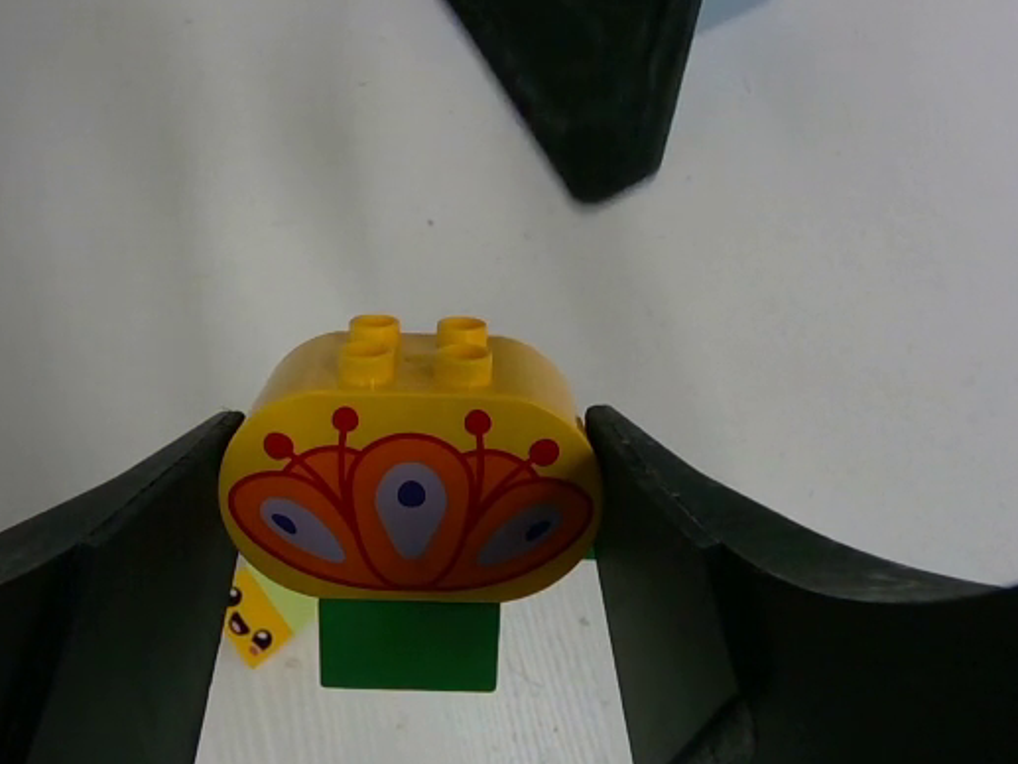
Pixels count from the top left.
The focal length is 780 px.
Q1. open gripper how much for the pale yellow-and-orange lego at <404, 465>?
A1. 5.9 centimeters.

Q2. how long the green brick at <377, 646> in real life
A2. 3.1 centimeters.

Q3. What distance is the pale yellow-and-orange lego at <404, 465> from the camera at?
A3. 12.2 centimeters.

